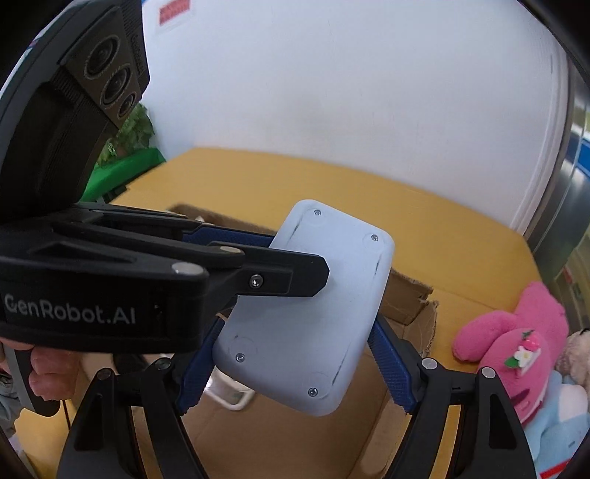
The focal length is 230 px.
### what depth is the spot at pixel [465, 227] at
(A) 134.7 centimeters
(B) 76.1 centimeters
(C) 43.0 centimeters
(C)

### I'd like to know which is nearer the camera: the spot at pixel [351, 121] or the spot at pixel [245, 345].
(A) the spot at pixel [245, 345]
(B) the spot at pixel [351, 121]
(A)

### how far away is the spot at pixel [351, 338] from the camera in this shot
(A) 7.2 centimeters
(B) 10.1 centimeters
(B)

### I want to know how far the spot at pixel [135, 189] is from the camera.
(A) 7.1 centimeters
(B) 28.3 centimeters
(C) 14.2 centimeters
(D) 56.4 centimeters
(D)

